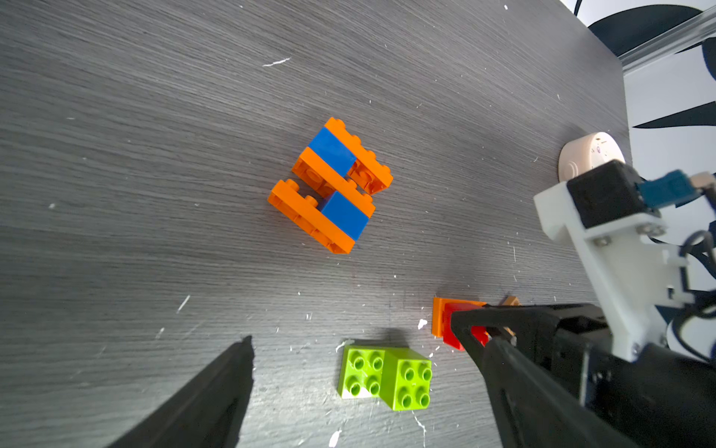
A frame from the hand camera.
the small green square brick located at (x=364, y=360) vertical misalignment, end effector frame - down by 3 inches
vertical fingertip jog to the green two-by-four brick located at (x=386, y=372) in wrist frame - down by 4 inches
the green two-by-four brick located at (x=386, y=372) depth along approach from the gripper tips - 2 inches
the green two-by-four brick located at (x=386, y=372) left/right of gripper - right
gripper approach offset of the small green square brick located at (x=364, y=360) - 2 inches
